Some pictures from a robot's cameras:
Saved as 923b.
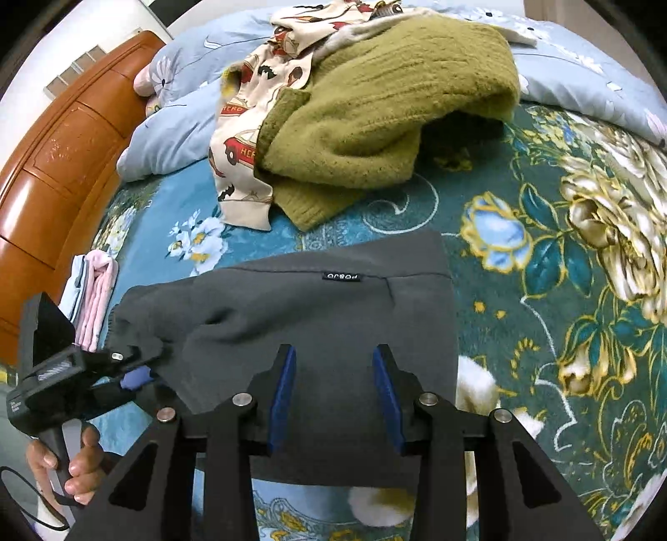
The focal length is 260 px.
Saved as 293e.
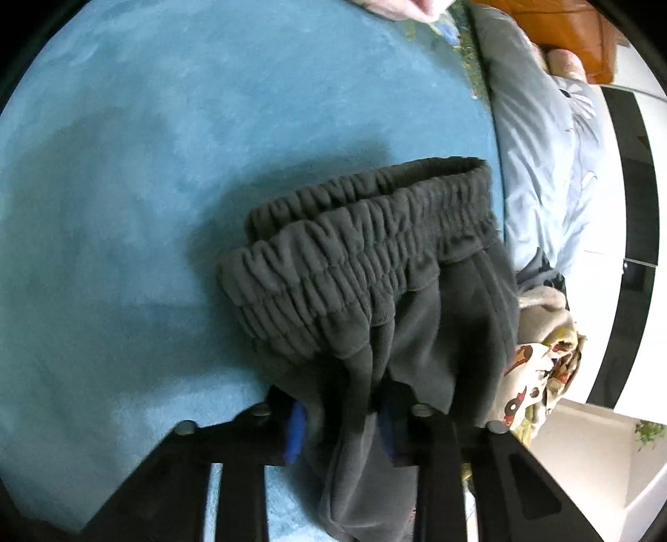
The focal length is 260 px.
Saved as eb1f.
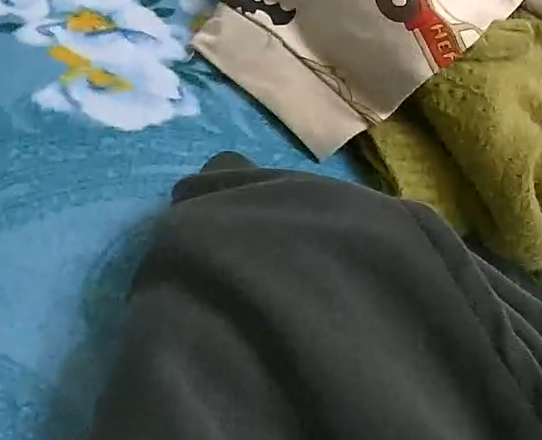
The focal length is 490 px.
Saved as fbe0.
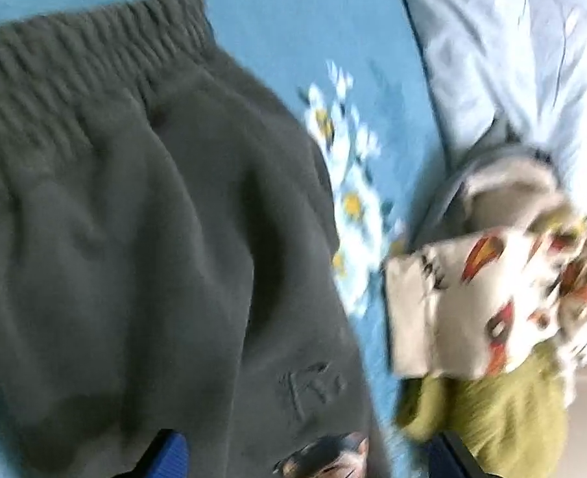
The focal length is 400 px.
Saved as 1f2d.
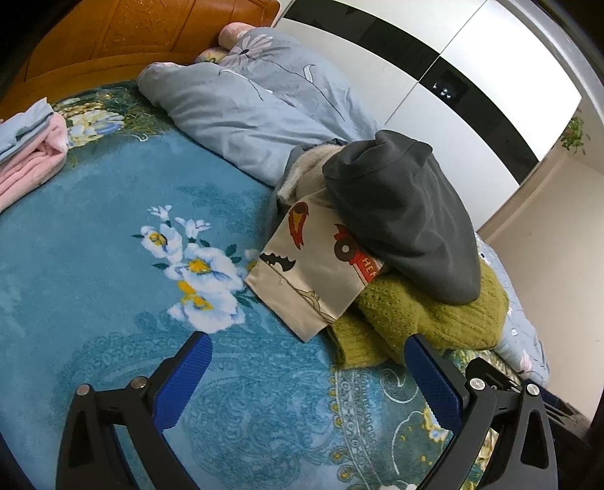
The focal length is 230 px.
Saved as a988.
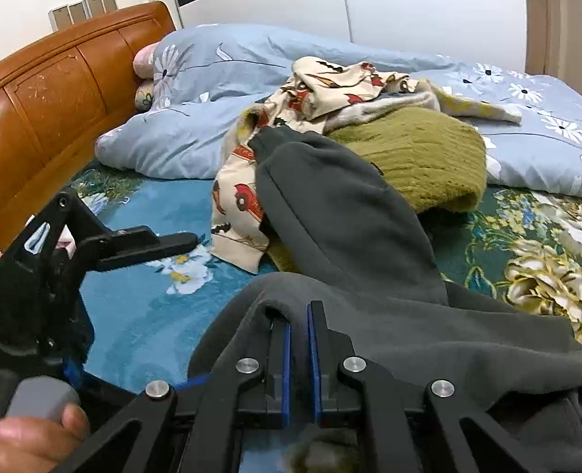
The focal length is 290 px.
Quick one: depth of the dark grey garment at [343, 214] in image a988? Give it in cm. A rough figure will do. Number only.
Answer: 30
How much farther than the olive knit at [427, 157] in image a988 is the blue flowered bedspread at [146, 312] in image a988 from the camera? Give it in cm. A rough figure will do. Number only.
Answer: 9
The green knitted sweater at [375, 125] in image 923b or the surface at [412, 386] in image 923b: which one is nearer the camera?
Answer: surface at [412, 386] in image 923b
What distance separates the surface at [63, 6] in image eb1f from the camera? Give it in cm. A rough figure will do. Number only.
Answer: 24
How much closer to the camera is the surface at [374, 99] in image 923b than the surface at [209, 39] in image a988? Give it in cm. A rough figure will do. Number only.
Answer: 64
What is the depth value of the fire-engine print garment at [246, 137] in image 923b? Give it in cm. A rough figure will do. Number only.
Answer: 23
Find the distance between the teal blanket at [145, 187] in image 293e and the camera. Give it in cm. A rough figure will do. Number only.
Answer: 7
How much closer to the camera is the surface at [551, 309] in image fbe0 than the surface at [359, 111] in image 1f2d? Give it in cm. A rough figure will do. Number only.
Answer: 30
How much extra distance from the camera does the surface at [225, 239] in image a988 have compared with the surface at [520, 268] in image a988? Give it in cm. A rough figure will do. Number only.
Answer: 13
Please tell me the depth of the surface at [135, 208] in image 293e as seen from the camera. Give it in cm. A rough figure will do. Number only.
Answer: 6
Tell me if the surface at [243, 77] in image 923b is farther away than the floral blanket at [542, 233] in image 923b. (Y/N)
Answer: Y
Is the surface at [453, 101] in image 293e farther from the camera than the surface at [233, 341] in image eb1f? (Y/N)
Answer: Y
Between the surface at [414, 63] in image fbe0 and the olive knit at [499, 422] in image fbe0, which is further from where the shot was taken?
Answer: surface at [414, 63] in image fbe0
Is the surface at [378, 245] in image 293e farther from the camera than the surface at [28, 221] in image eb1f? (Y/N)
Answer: N
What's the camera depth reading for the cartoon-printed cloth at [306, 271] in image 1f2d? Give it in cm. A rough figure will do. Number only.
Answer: 25
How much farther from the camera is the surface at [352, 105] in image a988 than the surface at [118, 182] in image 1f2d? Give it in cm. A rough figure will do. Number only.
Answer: 15
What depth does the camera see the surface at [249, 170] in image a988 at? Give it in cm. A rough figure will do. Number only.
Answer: 41
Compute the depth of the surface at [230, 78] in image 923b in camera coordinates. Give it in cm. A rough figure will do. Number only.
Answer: 26
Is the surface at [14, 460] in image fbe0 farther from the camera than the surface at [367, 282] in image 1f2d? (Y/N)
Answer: N
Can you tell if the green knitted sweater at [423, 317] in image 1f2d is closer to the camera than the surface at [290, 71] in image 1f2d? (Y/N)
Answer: Y
